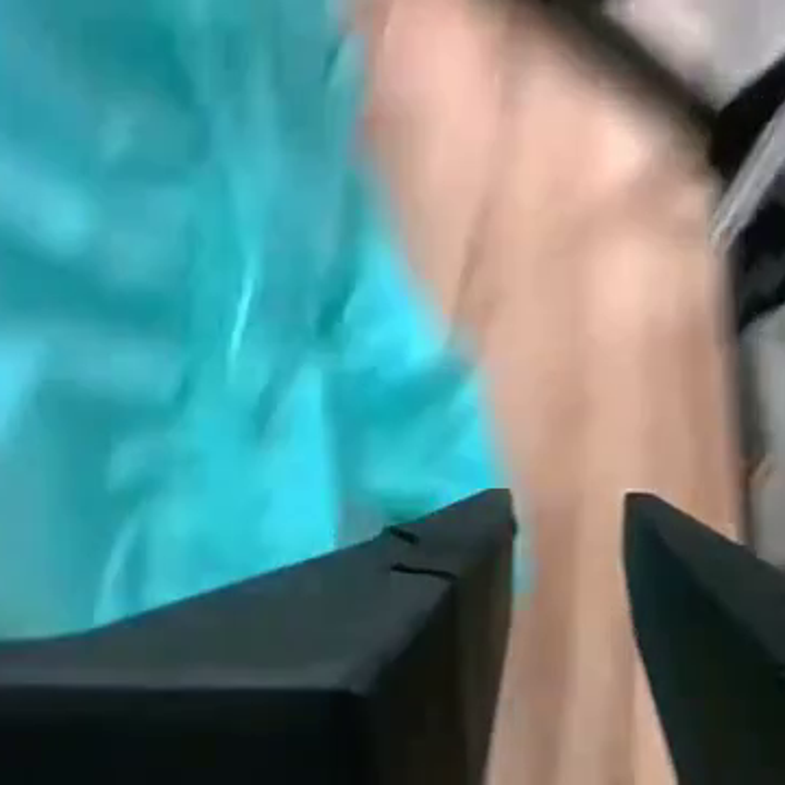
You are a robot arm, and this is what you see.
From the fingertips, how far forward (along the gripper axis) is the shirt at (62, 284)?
Something like 165 mm.
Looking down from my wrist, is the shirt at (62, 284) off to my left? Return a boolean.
true
